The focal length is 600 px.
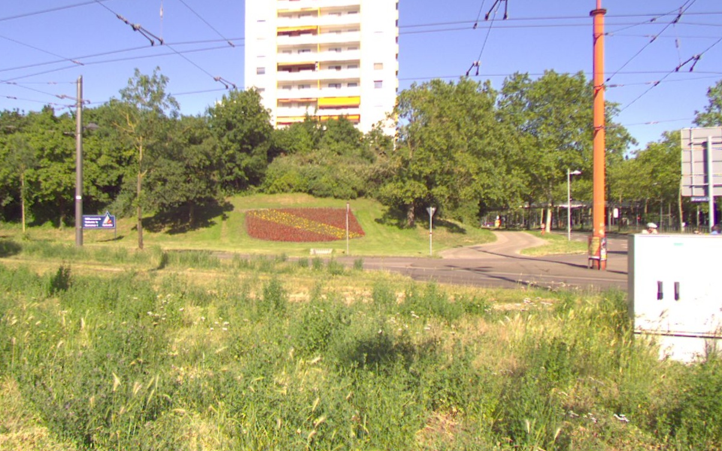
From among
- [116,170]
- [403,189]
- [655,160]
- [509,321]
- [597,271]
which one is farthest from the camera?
[655,160]

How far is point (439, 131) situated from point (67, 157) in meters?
32.4

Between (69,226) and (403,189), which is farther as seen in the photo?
(69,226)

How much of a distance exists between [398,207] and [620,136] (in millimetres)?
35776

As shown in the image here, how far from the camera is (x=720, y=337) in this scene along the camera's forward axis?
23.0 ft

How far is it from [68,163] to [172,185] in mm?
13879

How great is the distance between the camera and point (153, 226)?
1896 inches

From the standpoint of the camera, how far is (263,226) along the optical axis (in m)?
46.4

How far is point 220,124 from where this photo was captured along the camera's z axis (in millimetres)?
50806

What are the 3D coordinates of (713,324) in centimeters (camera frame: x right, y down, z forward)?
(372, 102, 699)

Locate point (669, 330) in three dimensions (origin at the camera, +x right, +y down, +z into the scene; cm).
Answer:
(331, 111, 706)

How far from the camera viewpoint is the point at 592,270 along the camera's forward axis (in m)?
25.0

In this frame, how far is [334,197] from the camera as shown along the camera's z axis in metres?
52.9

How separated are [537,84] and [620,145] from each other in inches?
477

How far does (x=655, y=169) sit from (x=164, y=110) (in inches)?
2480

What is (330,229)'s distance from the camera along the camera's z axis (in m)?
46.0

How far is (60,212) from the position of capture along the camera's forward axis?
52434mm

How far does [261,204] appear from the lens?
51898 mm

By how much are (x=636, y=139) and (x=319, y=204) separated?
140 ft

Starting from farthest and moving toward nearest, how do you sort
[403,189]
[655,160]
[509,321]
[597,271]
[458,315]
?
[655,160]
[403,189]
[597,271]
[509,321]
[458,315]

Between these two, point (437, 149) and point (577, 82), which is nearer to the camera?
point (437, 149)

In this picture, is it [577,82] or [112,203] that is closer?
[112,203]

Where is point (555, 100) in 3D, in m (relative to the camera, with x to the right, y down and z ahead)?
(22.23, -14.15, 72.92)
